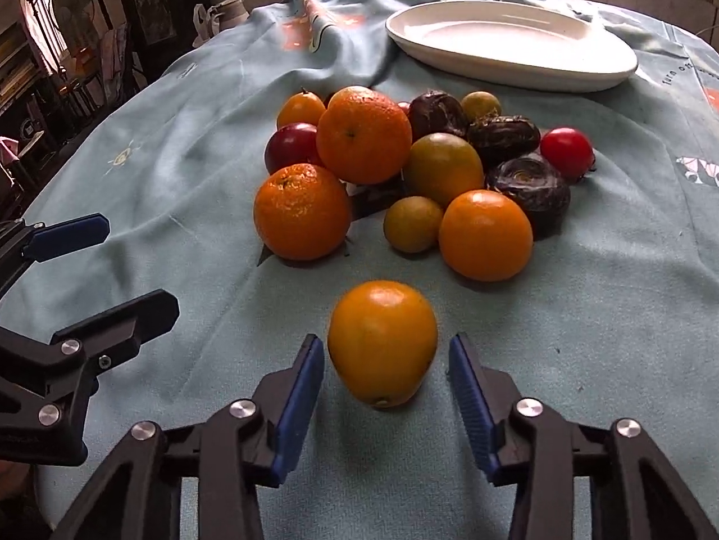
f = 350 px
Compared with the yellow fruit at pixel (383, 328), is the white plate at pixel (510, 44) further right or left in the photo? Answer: right
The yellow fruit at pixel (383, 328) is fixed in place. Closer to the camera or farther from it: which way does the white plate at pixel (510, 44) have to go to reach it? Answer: closer
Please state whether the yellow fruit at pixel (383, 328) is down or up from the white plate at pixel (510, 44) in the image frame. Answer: down
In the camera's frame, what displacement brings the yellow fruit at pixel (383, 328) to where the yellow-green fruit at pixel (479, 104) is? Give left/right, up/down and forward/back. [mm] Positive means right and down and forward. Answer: (58, -113, 90)
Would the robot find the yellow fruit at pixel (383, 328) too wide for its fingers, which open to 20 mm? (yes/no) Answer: yes
